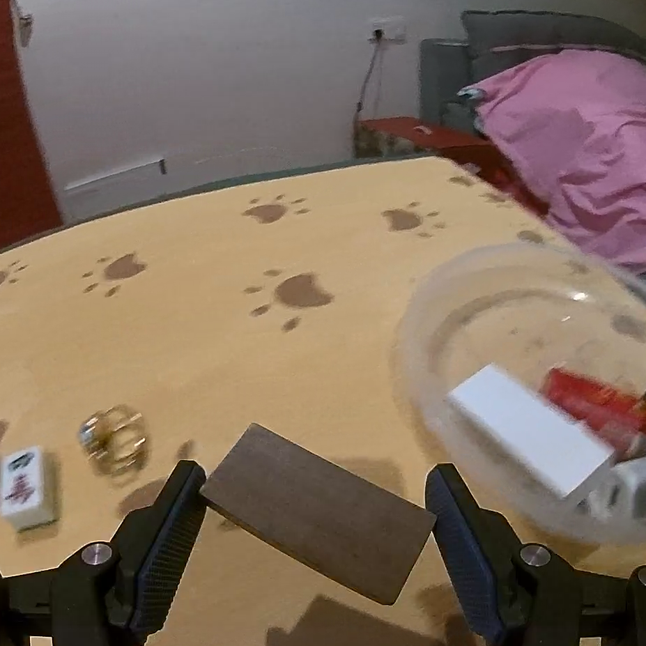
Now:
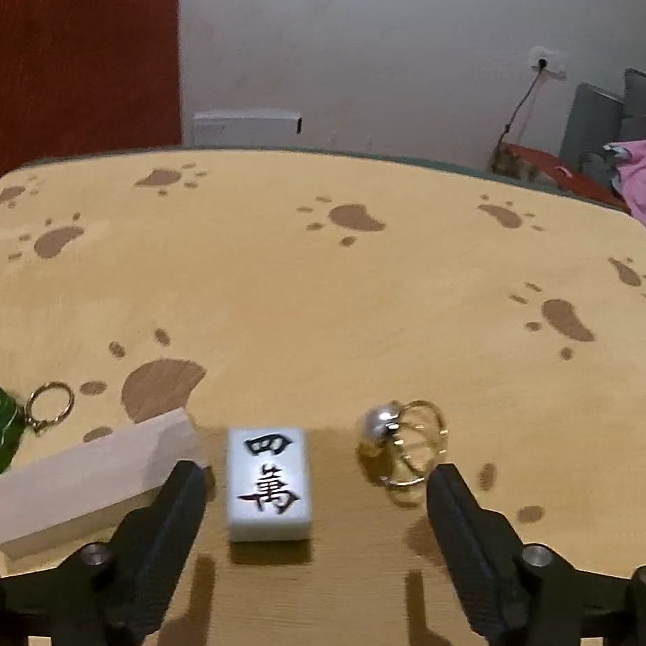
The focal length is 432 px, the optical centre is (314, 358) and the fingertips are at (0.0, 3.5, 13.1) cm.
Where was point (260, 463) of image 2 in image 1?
[15, 475]
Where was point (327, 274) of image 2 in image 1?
[96, 323]
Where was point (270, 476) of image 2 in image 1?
[20, 481]
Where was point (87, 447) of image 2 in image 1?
out of view
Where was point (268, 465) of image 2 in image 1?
[19, 475]
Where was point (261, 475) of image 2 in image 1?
[15, 482]
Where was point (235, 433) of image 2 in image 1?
[5, 460]
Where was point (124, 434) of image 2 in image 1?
out of view
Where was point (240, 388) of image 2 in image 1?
[27, 429]
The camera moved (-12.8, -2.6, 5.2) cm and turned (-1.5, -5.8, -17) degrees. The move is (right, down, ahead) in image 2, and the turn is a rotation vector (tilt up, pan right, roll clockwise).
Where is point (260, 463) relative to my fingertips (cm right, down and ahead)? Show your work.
Match in image 1: (15, 475)
Lens distortion: too large to triangulate
Depth by eye ≈ 14.3 cm
Right of the camera = (x − centre x) × depth / focal length = (260 − 314) × 14.3 / 432 = -1.8 cm
Down from the camera = (y − centre y) × depth / focal length = (463 − 358) × 14.3 / 432 = 3.5 cm
Offset = (right, down, depth) − fingertips = (-1.8, 3.5, 14.3) − (0.0, 3.5, 13.1) = (-1.8, 0.0, 1.2) cm
Between the fingers? maybe
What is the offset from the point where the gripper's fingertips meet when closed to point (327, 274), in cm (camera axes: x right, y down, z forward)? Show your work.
Match in image 1: (96, 323)
Lens distortion: too large to triangulate
Depth by eye ≈ 25.2 cm
Right of the camera = (x − centre x) × depth / focal length = (327 − 314) × 25.2 / 432 = 0.8 cm
Down from the camera = (y − centre y) × depth / focal length = (274 − 358) × 25.2 / 432 = -4.9 cm
Offset = (right, down, depth) − fingertips = (0.8, -4.9, 25.2) − (0.0, 3.5, 13.1) = (0.8, -8.4, 12.1) cm
Between the fingers? no
